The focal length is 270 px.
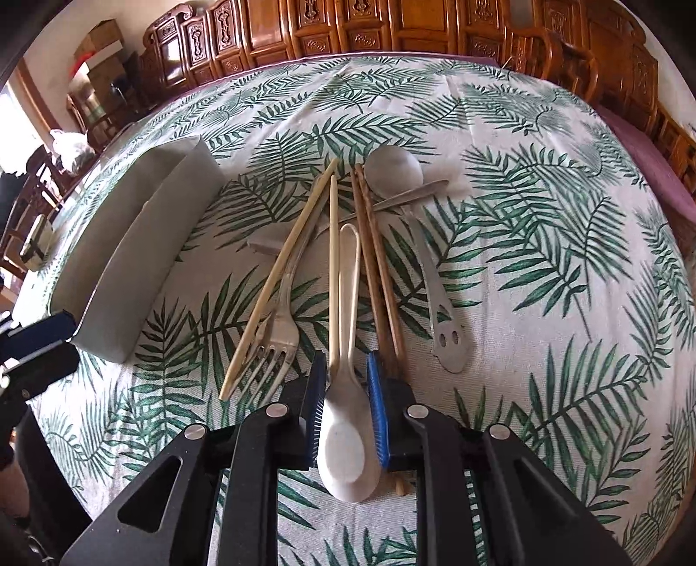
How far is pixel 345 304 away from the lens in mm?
144

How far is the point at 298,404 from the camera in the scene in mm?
84

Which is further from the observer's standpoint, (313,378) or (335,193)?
(335,193)

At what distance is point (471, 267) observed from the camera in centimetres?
14.7

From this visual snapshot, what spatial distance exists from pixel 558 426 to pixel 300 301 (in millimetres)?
166

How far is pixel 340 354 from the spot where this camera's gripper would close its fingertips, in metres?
0.008

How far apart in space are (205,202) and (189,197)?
0.071ft

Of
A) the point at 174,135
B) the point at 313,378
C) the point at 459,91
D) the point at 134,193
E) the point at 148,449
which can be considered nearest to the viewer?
the point at 313,378

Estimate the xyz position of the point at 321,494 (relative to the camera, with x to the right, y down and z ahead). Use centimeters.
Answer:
(-1.2, 9.8, 10.5)

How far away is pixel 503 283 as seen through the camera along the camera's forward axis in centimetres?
14.0

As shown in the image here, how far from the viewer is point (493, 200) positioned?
0.168m

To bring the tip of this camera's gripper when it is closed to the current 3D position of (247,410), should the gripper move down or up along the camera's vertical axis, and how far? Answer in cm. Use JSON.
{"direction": "down", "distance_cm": 2.7}

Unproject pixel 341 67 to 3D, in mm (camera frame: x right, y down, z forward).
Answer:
(-9, -412, 359)

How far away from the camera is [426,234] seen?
0.162m

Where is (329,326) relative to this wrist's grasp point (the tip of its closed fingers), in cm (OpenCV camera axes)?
(-1.0, -2.0, 0.9)

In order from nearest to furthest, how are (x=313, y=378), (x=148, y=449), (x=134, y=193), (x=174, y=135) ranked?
(x=313, y=378)
(x=148, y=449)
(x=134, y=193)
(x=174, y=135)

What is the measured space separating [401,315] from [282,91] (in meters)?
0.405

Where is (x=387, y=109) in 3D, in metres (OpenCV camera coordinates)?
(0.046, -0.206, 0.247)

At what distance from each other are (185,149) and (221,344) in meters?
0.202

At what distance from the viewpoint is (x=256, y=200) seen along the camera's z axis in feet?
0.667

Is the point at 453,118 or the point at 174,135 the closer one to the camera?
the point at 453,118

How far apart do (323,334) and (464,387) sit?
7.9 centimetres

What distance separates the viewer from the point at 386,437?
7.3cm

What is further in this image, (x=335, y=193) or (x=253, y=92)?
(x=253, y=92)

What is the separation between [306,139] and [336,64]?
307mm

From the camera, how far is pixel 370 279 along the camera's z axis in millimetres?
151

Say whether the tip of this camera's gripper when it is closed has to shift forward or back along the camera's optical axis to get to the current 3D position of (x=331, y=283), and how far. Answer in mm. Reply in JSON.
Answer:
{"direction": "forward", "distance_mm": 21}
